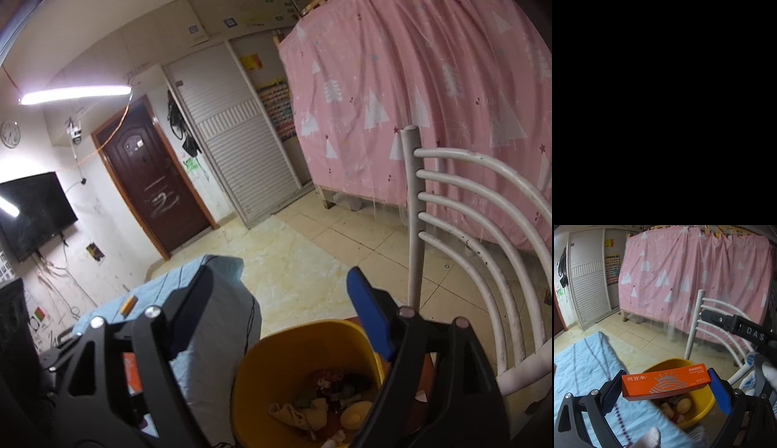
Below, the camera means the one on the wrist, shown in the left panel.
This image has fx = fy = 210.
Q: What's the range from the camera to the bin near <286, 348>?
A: 31.9 centimetres
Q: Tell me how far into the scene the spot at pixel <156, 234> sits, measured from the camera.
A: 249.1 centimetres
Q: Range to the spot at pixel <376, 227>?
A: 139.2 centimetres
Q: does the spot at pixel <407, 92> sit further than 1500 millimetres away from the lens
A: nope
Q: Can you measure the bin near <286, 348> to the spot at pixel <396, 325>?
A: 31.4 centimetres
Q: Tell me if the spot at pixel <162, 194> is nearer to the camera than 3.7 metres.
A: yep
